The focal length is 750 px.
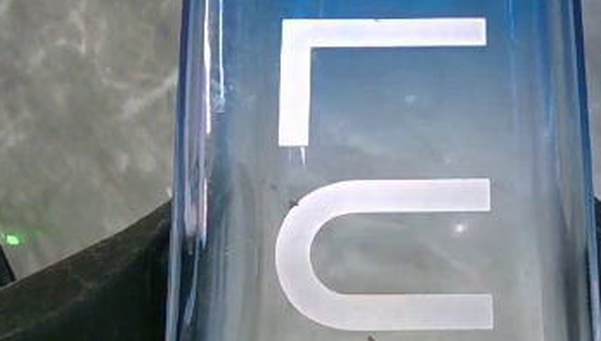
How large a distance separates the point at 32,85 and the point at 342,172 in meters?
0.340

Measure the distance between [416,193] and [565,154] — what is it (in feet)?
0.070

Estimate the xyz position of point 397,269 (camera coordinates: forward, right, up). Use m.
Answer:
(0.101, 0.013, -0.013)

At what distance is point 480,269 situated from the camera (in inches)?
3.91

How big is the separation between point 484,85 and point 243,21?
0.036m

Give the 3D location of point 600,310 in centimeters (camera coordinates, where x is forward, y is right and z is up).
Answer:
(9.7, 4.0, -1.9)

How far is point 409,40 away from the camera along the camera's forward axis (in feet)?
0.344

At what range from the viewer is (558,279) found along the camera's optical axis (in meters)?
0.098

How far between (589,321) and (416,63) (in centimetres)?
4.2

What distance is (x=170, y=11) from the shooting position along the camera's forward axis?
1.111 feet

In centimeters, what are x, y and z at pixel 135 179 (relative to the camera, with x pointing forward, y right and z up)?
(35.5, -7.1, -0.3)

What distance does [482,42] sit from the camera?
4.05 inches

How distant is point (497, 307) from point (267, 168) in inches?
1.43

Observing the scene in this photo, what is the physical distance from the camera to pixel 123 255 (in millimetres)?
108

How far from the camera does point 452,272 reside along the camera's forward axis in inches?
3.94

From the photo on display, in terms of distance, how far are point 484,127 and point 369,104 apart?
0.016m

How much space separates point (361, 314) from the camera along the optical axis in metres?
0.101

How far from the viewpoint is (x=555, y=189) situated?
9.9cm
